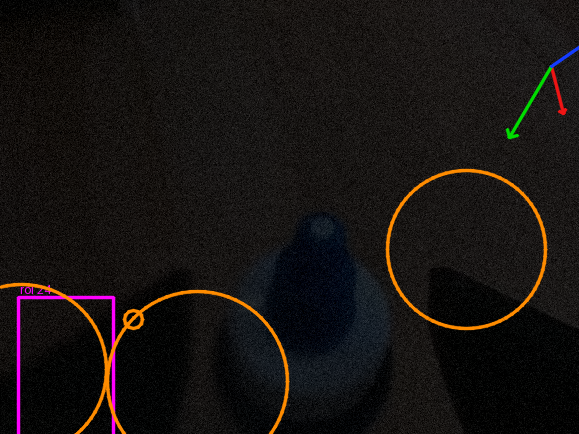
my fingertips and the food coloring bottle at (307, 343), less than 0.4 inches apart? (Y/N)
N
